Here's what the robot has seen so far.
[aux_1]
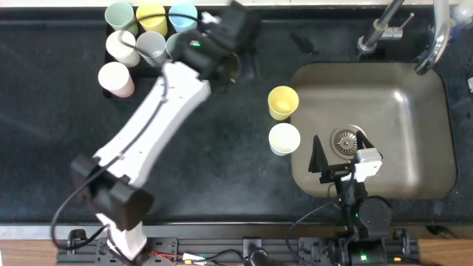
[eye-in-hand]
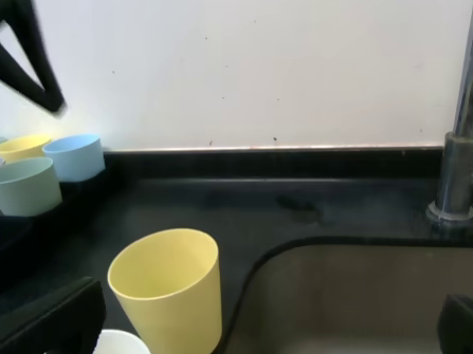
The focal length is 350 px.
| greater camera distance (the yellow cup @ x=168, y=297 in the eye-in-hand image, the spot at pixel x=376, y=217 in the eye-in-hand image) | The spot at pixel x=376, y=217 in the eye-in-hand image |
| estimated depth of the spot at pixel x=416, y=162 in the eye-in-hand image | 433 mm |
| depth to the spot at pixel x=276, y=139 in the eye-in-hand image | 494 mm |
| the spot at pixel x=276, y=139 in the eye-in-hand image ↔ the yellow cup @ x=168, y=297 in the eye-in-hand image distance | 322 mm |
